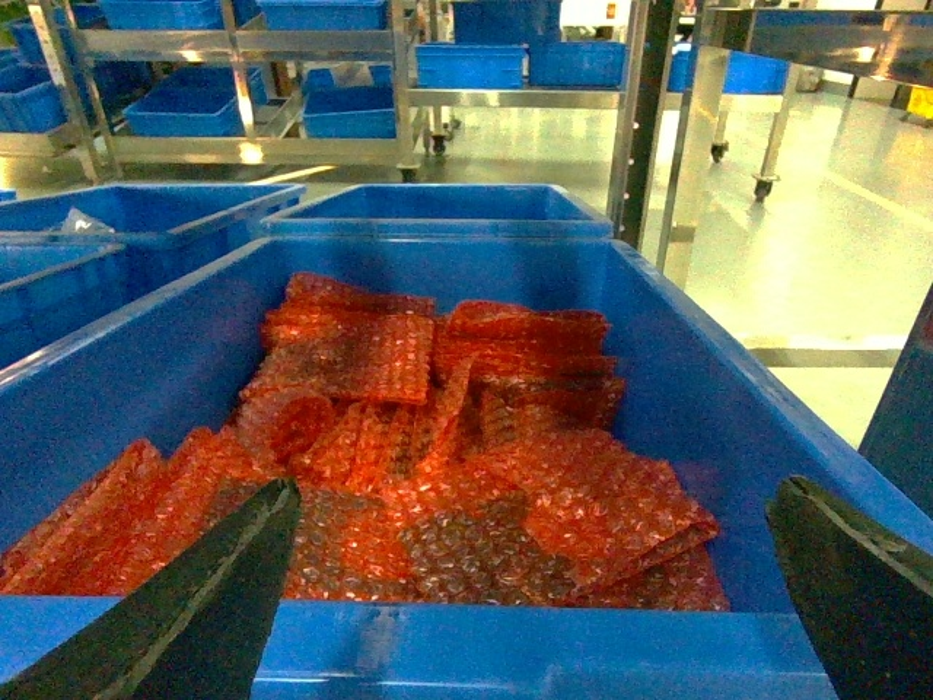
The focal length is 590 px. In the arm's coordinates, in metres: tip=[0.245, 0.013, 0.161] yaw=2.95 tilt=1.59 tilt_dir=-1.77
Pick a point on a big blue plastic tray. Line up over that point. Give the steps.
Big blue plastic tray: pixel (556, 649)
Spot straight below the gripper: (516, 677)
Gap right in the image ≈ 0.009 m
Gap up in the image ≈ 0.006 m
Image right, in the arm's axes = (cos(yaw), sin(yaw)) = (cos(2.95), sin(2.95)) = (-0.982, 0.190)
Image up, in the arm's axes = (-sin(yaw), cos(yaw)) = (-0.190, -0.982)
Move = gap right × image right + gap up × image up = 0.009 × (-0.982, 0.190) + 0.006 × (-0.190, -0.982) = (-0.010, -0.004) m
New position = tip + move = (0.245, 0.013) + (-0.010, -0.004) = (0.235, 0.009) m
Distance to move = √((-0.010)² + (-0.004)²) = 0.011 m
Lined up to begin with (within 0.02 m)? 0.011 < 0.02, so yes
